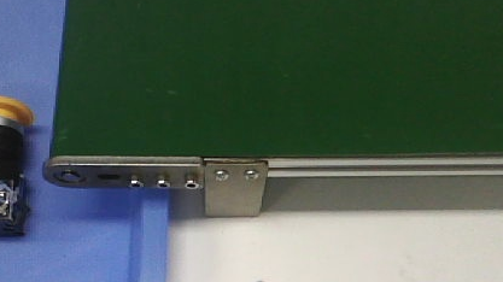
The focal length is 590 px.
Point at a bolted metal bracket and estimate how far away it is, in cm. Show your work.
Pixel: (235, 181)
Edge pixels: (205, 188), (264, 188)
Apparent size = 264 - 205 = 59 px
True size: about 3.3 cm
Depth = focal length * true size / apparent size = 590 * 3.3 / 59 = 33.0 cm
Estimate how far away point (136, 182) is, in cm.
30.6
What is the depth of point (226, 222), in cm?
36.2
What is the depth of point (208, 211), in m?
0.354
